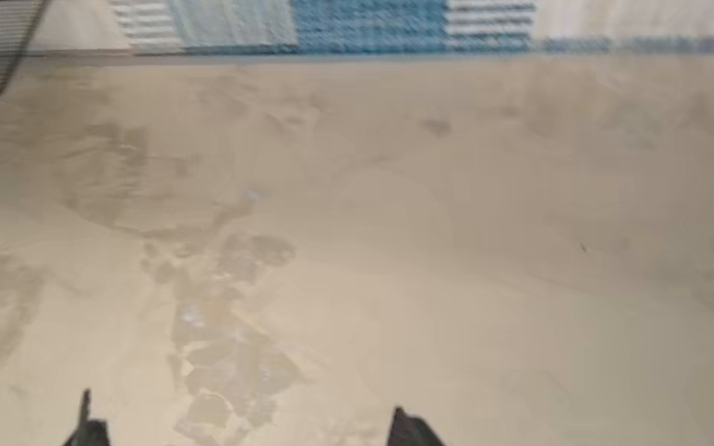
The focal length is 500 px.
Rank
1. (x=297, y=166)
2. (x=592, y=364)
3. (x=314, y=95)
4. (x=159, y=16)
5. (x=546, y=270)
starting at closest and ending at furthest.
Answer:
(x=592, y=364) → (x=546, y=270) → (x=297, y=166) → (x=314, y=95) → (x=159, y=16)

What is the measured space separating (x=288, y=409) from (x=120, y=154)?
26.9cm

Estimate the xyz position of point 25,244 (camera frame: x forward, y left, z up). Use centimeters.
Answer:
(41.2, 29.8, -2.0)

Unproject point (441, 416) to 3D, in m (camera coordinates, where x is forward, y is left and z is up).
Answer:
(0.336, -0.046, -0.107)

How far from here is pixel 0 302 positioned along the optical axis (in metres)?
0.389

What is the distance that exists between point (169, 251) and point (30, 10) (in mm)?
277

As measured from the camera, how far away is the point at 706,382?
338 millimetres

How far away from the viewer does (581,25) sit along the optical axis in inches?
17.87

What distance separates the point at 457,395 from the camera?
34.1 centimetres

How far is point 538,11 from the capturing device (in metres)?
0.447

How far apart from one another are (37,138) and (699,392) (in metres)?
0.554

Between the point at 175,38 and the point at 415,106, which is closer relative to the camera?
the point at 415,106

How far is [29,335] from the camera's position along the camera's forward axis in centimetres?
37.5

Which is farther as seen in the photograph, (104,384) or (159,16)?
(159,16)

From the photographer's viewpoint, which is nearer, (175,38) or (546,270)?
(546,270)

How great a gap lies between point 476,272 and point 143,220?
266mm

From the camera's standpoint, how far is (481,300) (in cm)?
36.5

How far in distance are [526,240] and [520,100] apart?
0.381ft

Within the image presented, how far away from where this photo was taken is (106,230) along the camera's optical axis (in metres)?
0.411

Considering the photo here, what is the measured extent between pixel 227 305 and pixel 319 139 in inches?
5.97

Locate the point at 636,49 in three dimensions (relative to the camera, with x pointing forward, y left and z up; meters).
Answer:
(0.452, -0.219, 0.135)

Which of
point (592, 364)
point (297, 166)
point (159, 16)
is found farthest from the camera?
point (159, 16)

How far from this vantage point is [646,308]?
14.04 inches
